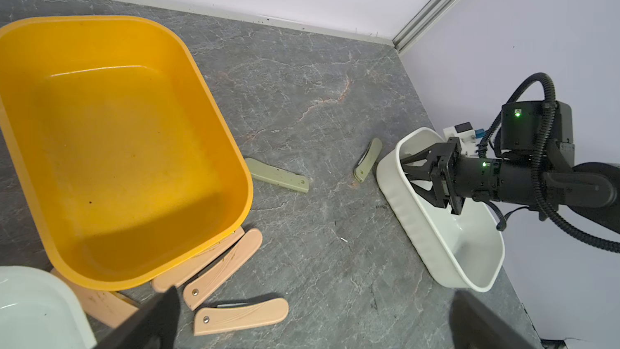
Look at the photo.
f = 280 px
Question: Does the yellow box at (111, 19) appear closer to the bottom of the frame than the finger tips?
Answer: No

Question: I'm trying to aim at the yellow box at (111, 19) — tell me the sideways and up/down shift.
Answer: Left 202 millimetres, up 72 millimetres

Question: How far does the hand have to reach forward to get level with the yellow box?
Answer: About 253 millimetres

